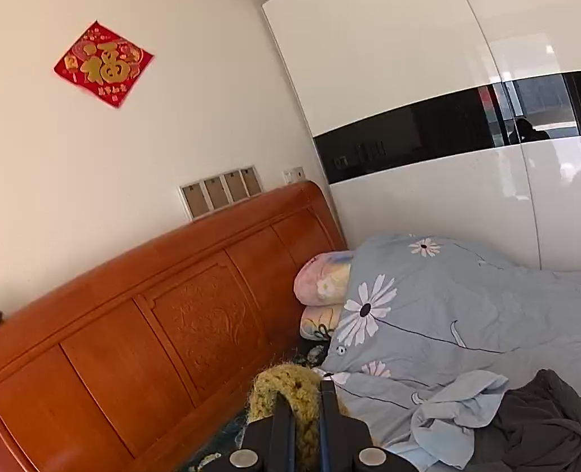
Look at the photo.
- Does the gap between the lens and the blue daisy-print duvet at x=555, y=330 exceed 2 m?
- no
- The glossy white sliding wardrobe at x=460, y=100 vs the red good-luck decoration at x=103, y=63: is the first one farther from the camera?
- yes
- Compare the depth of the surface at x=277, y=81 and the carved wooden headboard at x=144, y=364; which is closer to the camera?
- That would be the carved wooden headboard at x=144, y=364.
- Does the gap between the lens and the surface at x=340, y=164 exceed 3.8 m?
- no
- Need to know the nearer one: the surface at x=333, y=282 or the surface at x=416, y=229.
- I'd say the surface at x=333, y=282.
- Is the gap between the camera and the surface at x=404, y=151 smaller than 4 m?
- yes
